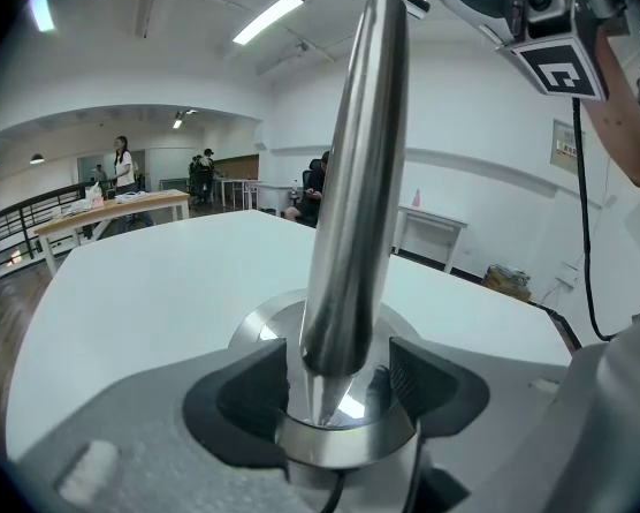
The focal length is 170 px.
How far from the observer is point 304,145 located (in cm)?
290.1

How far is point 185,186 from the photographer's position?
17.212 feet

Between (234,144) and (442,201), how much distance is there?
17.839 feet

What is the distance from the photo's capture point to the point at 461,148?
4.747 feet

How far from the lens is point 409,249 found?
7.791 ft

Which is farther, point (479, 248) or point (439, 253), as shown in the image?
point (439, 253)

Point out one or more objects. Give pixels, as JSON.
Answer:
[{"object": "desk lamp", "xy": [357, 183]}]

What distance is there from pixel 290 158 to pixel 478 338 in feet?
12.68

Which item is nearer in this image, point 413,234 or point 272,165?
point 413,234

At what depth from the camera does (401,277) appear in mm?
277

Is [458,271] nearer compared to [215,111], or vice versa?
[458,271]

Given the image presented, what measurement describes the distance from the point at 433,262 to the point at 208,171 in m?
5.25

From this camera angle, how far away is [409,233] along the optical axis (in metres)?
2.30

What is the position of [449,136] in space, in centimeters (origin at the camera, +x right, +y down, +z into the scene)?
(151.4, -144.4, 148.3)

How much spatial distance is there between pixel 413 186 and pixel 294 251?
90.26 inches

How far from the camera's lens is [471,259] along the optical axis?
175.6 cm

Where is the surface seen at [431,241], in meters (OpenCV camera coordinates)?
(1.535, -0.207, 2.118)

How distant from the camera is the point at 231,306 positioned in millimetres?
196
